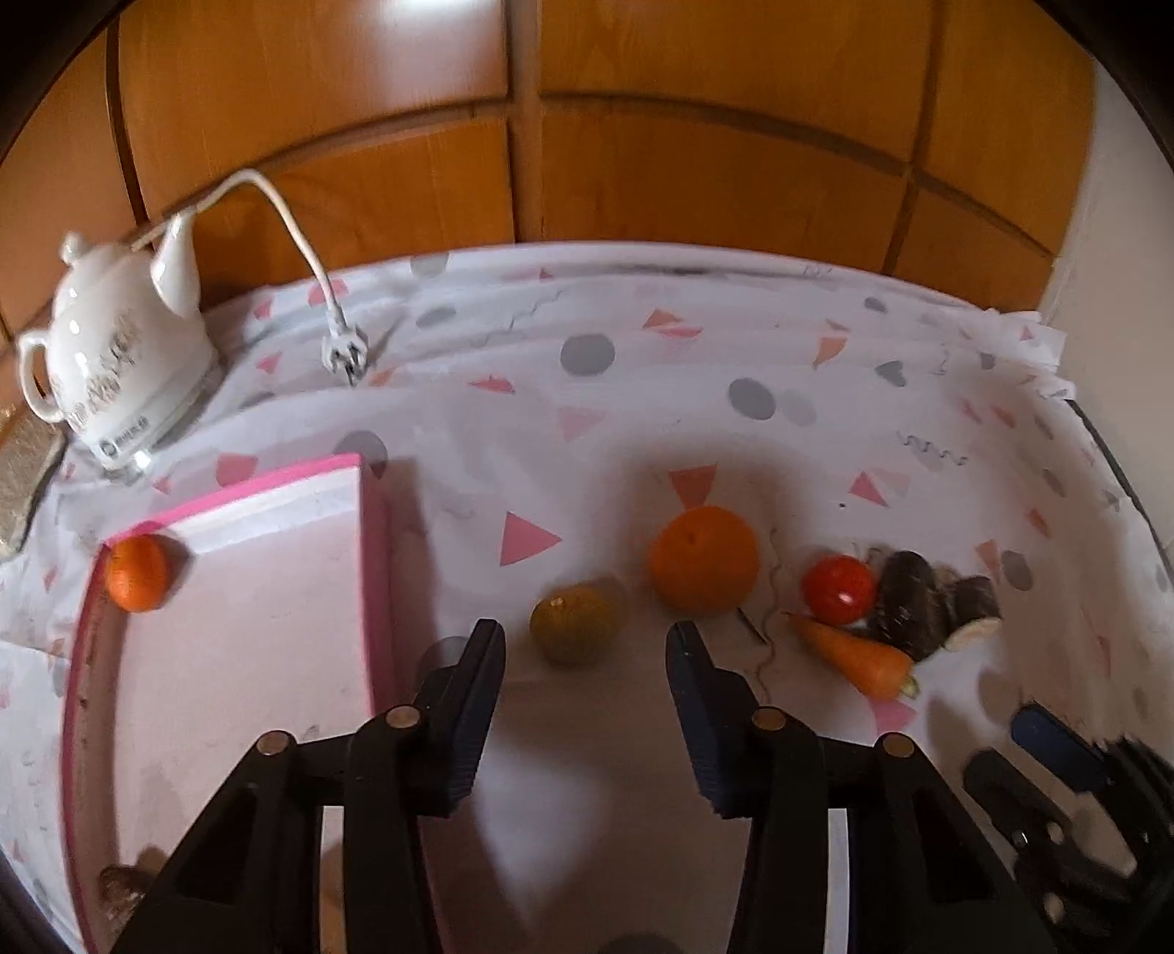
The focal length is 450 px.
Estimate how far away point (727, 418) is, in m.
0.236
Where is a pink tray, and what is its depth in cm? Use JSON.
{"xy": [243, 639], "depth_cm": 14.4}
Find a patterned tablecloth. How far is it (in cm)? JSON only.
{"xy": [661, 382], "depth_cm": 24.8}
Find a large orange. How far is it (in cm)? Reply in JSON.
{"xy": [703, 560], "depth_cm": 14.8}
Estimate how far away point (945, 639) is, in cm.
14.3
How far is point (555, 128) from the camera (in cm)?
25.5
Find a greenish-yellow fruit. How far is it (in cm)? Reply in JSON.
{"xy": [574, 622], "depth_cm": 14.2}
